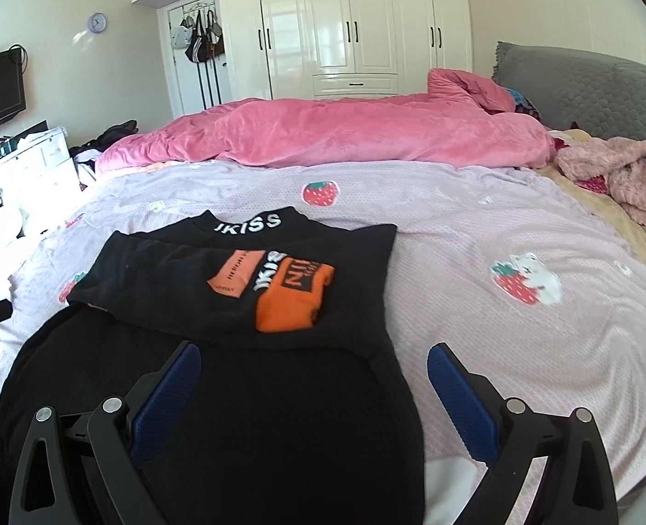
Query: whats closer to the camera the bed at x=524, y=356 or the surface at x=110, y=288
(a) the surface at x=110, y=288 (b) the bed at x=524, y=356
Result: b
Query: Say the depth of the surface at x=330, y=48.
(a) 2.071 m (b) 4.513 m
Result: a
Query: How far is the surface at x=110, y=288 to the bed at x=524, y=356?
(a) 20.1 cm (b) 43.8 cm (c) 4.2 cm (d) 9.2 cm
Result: b
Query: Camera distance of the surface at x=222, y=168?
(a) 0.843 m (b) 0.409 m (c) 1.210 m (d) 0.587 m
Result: d
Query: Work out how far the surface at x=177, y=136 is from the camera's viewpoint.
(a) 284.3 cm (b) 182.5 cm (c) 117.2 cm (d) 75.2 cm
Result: d
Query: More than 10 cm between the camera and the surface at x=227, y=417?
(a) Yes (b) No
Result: a
